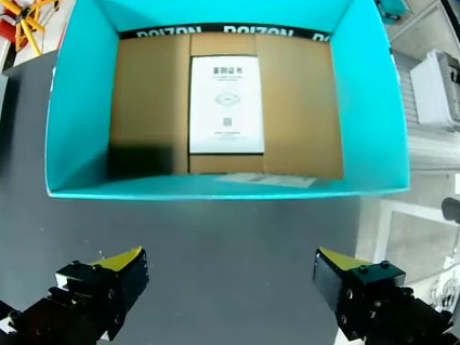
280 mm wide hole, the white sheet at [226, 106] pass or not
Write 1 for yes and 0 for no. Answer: 1
